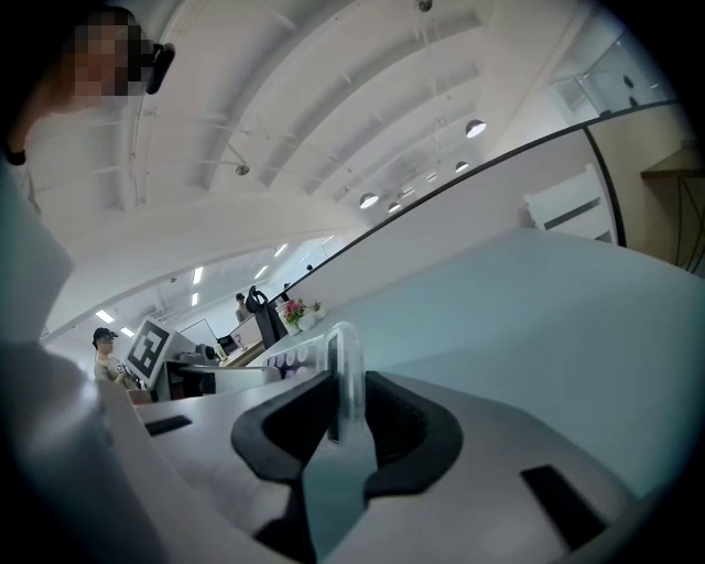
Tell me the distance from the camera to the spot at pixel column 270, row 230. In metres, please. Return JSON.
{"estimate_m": 3.12}
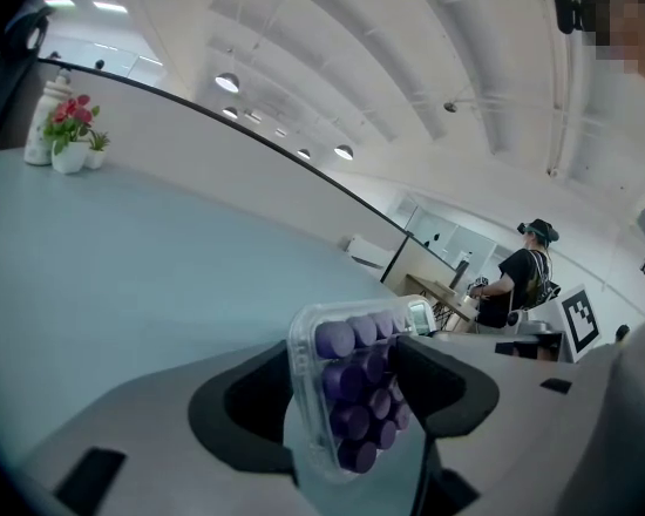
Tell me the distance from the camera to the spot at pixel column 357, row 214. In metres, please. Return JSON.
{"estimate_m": 0.82}
